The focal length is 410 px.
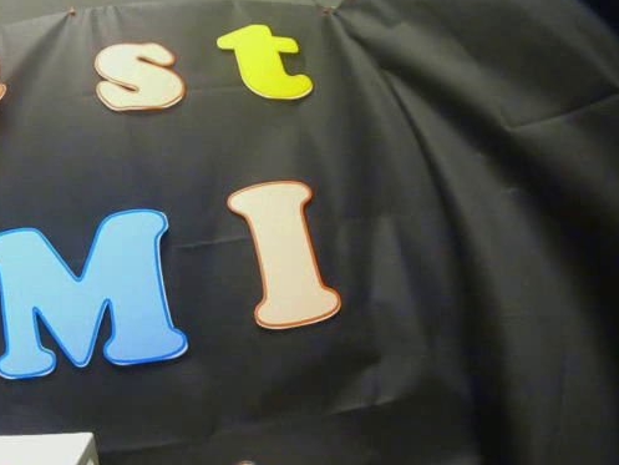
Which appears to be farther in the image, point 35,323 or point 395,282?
point 395,282

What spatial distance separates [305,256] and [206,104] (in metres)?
0.40

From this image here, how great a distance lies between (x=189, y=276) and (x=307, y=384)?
0.30 meters

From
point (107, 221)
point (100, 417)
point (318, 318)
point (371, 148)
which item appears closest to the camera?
point (100, 417)

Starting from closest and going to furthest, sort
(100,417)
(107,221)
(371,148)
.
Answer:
1. (100,417)
2. (107,221)
3. (371,148)

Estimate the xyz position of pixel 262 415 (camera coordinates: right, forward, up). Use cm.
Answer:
(-6.3, 62.9, -35.8)

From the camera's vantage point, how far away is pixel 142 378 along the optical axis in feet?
1.88

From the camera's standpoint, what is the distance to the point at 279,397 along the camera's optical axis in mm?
649

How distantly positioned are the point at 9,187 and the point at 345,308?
2.214ft

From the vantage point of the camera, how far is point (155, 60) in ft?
2.52

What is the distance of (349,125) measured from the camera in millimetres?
871

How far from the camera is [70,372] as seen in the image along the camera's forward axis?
1.743 ft

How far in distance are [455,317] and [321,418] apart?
0.36 meters

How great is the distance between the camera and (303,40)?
94.0cm

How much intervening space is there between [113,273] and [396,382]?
584 millimetres

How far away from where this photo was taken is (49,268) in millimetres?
563

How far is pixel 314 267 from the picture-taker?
742 millimetres

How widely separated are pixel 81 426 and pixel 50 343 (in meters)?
0.18

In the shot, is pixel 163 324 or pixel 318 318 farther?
pixel 318 318

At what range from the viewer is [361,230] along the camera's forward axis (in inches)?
31.38

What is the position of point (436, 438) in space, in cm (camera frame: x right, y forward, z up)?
(32.4, 72.5, -44.5)

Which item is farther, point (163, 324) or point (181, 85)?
point (181, 85)

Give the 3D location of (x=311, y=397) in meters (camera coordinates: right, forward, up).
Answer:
(0.023, 0.669, -0.326)
